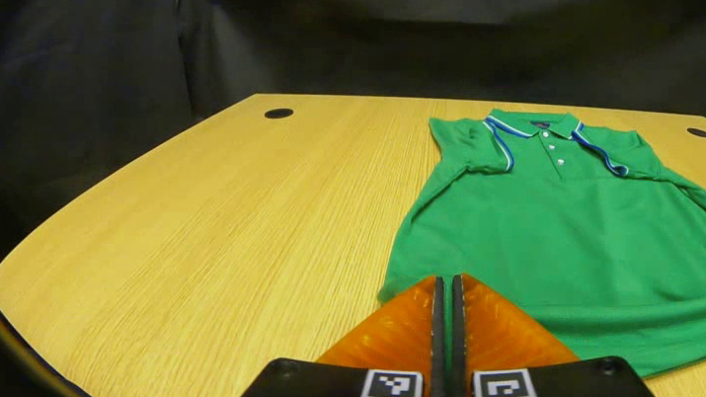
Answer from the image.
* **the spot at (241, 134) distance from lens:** 0.450m.
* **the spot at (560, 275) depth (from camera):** 0.185m.
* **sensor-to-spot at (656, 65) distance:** 0.365m.
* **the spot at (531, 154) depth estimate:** 0.331m.
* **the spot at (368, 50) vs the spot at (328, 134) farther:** The spot at (368, 50).
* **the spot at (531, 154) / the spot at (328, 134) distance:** 0.272m.
